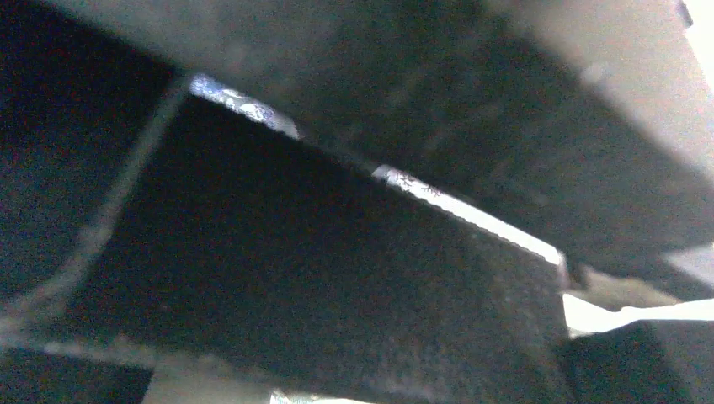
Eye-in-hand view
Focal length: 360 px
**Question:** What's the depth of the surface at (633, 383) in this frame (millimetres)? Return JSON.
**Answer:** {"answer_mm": 35}

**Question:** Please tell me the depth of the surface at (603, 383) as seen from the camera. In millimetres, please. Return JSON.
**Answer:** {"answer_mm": 39}

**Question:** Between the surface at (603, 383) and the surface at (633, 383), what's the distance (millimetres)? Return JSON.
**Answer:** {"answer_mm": 4}

